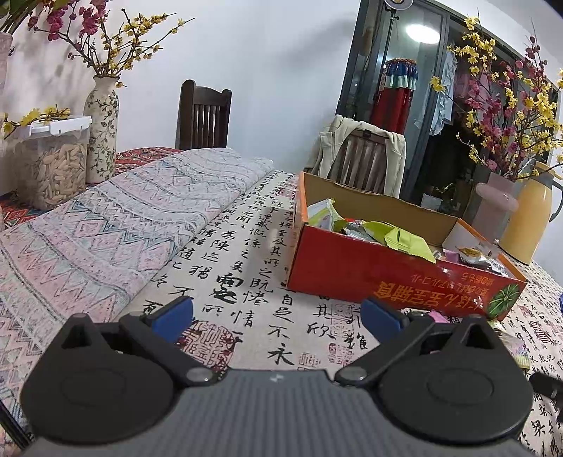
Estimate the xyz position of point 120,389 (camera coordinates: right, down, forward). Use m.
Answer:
(-0.037, 0.037, 0.045)

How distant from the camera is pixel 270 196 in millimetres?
486

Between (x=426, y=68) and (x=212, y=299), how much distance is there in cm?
245.1

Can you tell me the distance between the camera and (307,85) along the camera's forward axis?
1.694m

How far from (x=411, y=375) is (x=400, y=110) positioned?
1598mm

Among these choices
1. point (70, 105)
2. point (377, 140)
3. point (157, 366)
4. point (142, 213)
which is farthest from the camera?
point (377, 140)

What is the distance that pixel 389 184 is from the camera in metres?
1.333

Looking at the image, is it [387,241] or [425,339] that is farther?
[387,241]

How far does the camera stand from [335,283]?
238mm

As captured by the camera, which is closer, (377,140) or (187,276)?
(187,276)

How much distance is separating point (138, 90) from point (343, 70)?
1.660 meters

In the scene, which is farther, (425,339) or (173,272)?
(173,272)

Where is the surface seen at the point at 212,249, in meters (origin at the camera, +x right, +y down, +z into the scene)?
(-0.072, 0.018, 0.285)

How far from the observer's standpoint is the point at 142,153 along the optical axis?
60.5 centimetres

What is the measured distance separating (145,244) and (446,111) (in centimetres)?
288.3

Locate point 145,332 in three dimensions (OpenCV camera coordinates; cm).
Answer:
(-4.5, 3.4, 7.8)

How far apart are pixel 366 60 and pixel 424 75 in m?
0.557

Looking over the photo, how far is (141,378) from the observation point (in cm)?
5.1

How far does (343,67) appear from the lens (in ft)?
5.453

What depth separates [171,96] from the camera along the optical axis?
713mm

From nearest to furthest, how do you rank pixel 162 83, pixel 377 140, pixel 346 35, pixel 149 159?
pixel 149 159
pixel 162 83
pixel 377 140
pixel 346 35

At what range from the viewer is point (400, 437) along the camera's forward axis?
3.6 centimetres

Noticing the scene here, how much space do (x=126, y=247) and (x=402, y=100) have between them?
1567 mm
